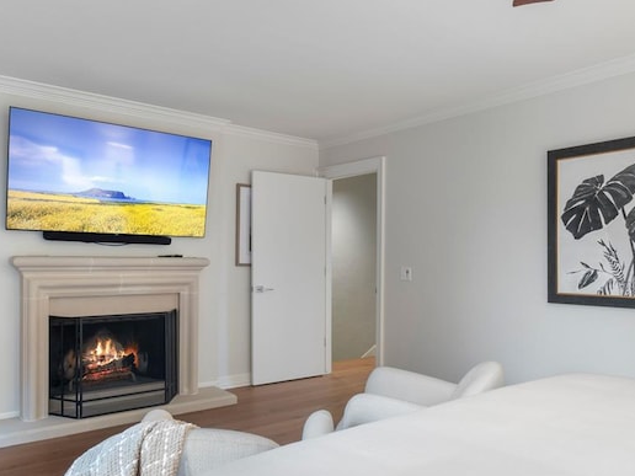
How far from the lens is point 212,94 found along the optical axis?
3.93 meters

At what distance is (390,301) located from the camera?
4.63 m

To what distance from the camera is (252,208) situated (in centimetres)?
497

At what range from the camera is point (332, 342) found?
6.56m

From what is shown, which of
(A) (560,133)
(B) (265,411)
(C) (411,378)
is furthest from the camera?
(B) (265,411)

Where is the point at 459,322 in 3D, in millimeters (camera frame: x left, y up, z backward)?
(-1102, -658, -3990)

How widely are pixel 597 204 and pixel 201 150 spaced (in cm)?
307

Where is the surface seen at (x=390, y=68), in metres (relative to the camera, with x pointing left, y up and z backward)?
(-0.46, 1.07, -3.29)

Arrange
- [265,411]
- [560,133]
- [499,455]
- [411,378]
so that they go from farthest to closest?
[265,411], [560,133], [411,378], [499,455]

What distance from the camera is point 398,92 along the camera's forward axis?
377 centimetres

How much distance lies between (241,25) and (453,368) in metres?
2.86

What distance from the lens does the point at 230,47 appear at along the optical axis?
3.02 m

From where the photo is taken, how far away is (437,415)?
146 centimetres

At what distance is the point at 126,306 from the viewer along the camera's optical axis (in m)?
4.19

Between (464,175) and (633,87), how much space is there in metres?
1.29

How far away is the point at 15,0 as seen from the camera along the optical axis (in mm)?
2541

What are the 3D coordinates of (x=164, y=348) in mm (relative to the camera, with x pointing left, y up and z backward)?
(1257, -913, -4385)

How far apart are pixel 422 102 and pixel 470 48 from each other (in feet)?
3.44

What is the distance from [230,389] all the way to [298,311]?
97cm

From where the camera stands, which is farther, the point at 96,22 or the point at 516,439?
the point at 96,22

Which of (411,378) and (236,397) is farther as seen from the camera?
(236,397)

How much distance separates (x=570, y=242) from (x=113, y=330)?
348cm

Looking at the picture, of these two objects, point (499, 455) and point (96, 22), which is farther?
point (96, 22)
